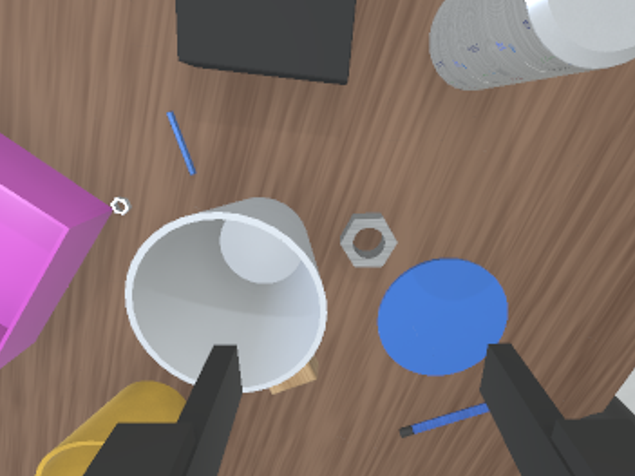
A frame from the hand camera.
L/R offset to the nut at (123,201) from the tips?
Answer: left by 14.4 cm
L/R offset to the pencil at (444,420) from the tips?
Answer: right by 7.9 cm
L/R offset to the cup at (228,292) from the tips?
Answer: left by 7.8 cm
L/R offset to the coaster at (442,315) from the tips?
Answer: right by 6.9 cm
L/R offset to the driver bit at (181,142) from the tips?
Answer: left by 10.2 cm
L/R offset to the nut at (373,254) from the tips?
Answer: right by 1.7 cm
